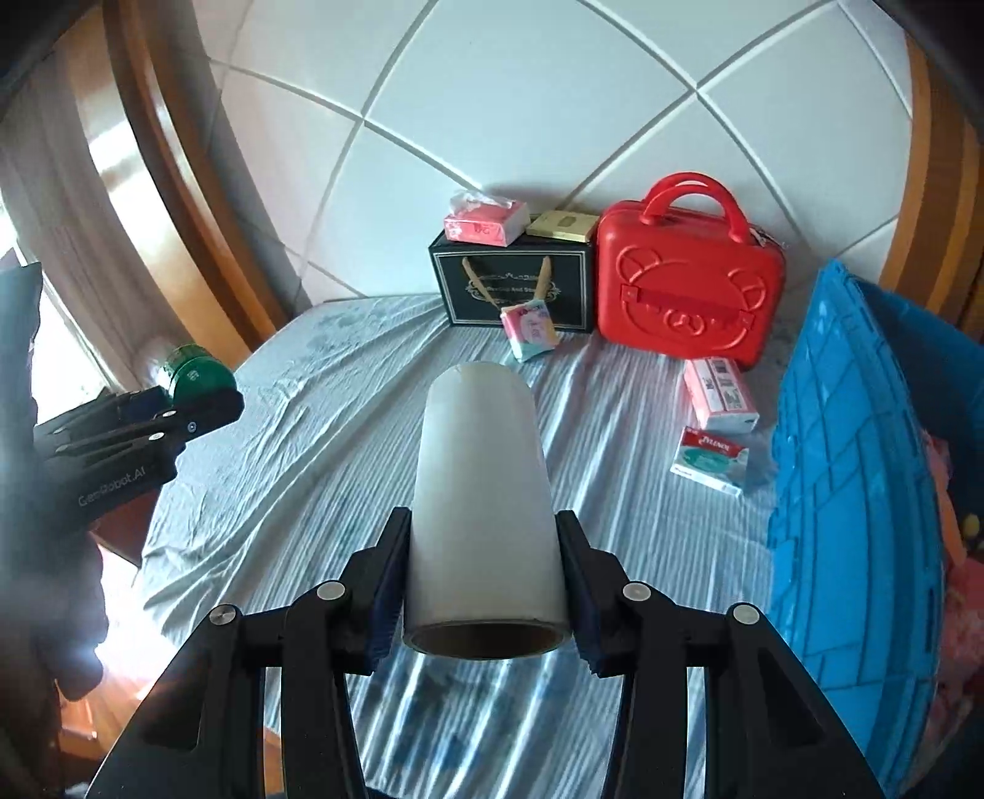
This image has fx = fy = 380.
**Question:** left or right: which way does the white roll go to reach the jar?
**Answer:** left

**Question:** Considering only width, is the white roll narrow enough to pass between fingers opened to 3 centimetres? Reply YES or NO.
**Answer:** NO.

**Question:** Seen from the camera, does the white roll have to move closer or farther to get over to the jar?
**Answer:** farther

